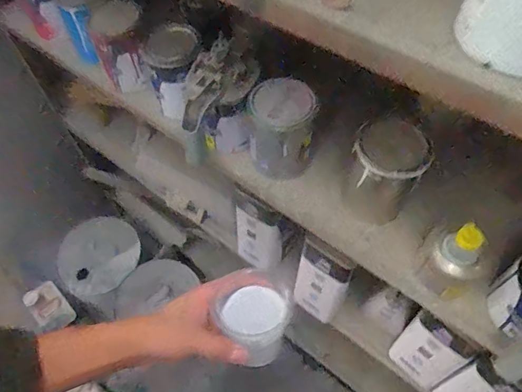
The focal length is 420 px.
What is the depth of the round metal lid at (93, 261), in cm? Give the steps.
Opposite edges: (57, 256), (140, 256)
Physical span ~ 26.5 cm
Span in the image = 140 - 57 = 83 px
Distance from the camera = focal length * physical span / span in the image = 420 * 26.5 / 83 = 134.1 cm
